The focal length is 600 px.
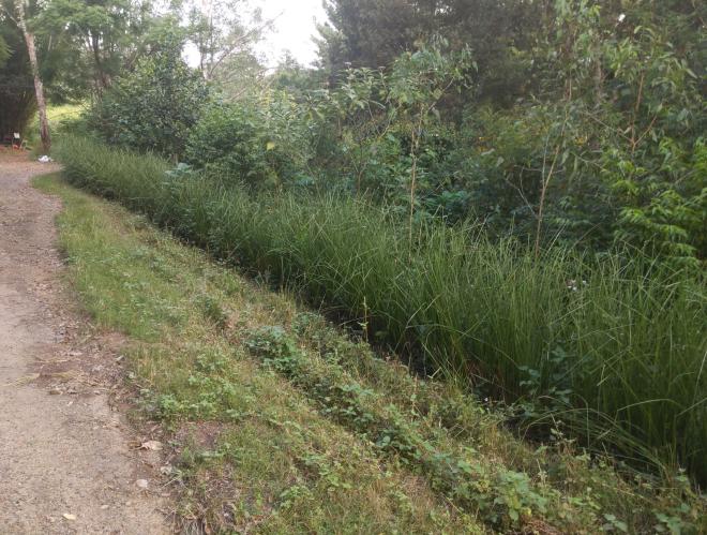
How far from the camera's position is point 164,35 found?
15.2 metres

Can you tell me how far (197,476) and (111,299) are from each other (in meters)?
2.52

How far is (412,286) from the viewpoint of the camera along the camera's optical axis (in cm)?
464

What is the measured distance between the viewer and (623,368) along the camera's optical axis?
11.2 ft

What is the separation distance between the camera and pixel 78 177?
35.9ft

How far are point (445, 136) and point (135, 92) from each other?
22.2 ft

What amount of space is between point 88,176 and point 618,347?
30.9ft

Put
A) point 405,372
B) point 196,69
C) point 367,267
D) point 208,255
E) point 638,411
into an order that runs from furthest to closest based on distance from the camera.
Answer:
point 196,69 → point 208,255 → point 367,267 → point 405,372 → point 638,411

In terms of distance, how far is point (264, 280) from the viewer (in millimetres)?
6254

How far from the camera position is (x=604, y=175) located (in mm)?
5375

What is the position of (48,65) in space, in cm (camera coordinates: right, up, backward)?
(-906, 598, -1794)

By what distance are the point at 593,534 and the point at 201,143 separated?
815 centimetres

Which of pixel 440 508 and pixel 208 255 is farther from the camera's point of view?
pixel 208 255

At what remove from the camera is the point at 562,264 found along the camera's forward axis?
4.52 m

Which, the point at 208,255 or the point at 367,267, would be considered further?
the point at 208,255

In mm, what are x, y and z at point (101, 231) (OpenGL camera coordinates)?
(-2955, 427, -7070)

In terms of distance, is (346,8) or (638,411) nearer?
(638,411)

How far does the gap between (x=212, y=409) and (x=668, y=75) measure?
460cm

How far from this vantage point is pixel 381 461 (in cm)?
299

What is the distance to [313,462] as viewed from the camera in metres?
2.77

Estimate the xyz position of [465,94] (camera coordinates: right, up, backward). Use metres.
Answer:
(2.93, 4.52, -15.80)

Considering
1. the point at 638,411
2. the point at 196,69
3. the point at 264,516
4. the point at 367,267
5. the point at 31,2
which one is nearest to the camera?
the point at 264,516

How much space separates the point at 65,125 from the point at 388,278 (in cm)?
1709
